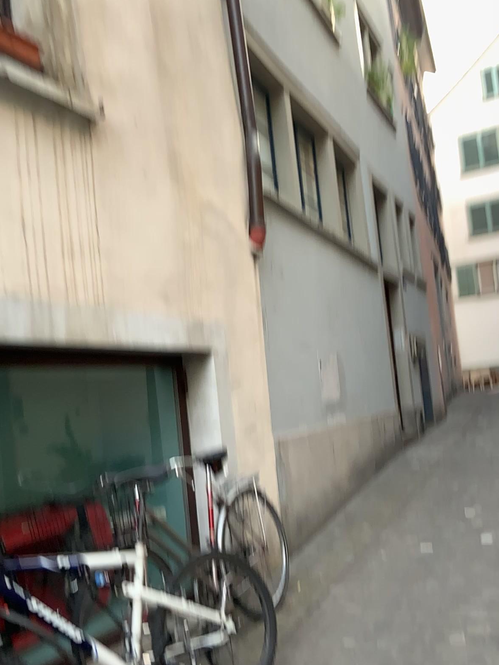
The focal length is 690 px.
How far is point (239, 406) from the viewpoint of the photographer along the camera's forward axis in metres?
4.26

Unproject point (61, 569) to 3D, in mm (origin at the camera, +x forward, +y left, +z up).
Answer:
(2583, 709, -892)

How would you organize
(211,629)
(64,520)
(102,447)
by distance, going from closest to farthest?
(211,629) < (64,520) < (102,447)

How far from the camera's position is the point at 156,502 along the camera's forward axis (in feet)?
12.8

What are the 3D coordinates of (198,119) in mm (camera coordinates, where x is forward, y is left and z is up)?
(4272, 312, 1308)

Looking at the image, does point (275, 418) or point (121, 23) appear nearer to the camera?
point (121, 23)

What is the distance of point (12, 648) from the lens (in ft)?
7.24

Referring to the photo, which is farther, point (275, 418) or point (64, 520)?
point (275, 418)

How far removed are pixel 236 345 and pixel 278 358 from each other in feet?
2.29

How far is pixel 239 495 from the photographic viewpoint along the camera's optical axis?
396cm

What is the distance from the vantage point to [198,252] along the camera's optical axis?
4.01 metres

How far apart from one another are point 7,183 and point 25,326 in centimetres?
58

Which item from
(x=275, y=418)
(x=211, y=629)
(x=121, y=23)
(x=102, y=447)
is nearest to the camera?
(x=211, y=629)

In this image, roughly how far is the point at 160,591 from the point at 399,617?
1214mm

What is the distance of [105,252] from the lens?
3.27 meters

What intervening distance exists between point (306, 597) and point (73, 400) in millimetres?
1757

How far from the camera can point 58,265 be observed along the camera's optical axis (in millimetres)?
2985

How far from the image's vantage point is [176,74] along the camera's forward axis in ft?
13.4

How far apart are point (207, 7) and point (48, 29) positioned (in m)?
1.81

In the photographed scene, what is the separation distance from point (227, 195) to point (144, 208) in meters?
1.05

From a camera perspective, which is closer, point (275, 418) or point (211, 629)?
point (211, 629)

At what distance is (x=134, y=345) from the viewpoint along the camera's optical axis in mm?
3392

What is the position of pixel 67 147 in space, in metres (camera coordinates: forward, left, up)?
(3.14, 0.82, 0.83)
